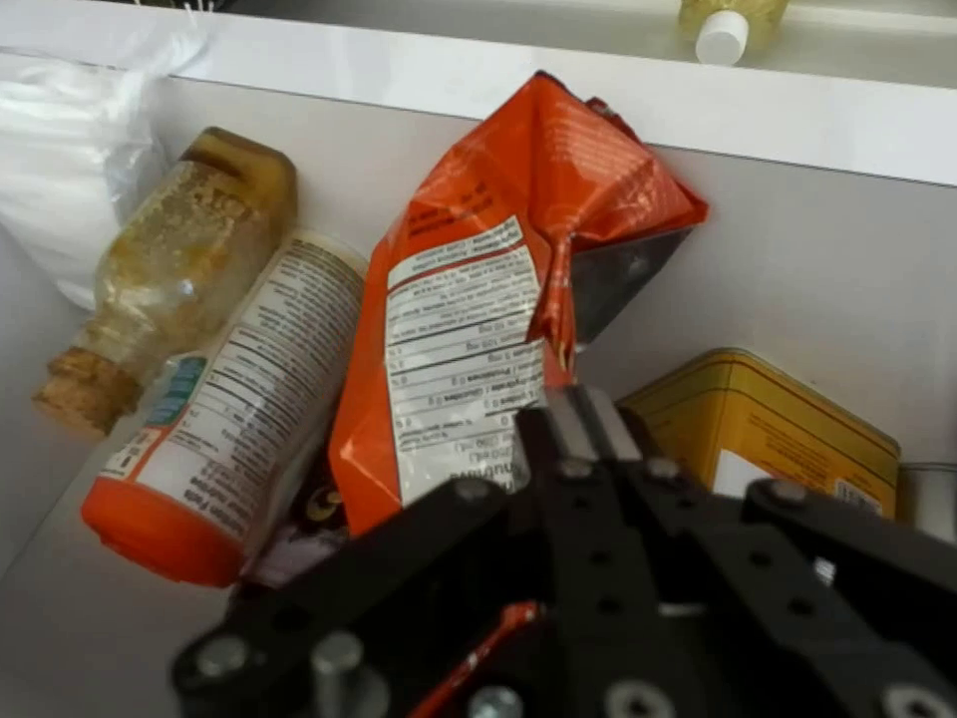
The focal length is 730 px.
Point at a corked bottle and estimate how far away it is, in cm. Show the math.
Position in the image: (189, 252)
Endpoints: (71, 426), (263, 145)
Size in the image = √((263 - 71)² + (426 - 145)²) = 340 px
Actual size ≈ 12.4 cm
Distance = focal length · actual size / size in the image = 730 · 12.4 / 340 = 26.6 cm
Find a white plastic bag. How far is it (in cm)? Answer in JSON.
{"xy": [39, 116], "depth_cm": 27.3}
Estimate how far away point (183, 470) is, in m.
0.254
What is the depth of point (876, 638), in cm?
8.3
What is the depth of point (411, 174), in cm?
26.3
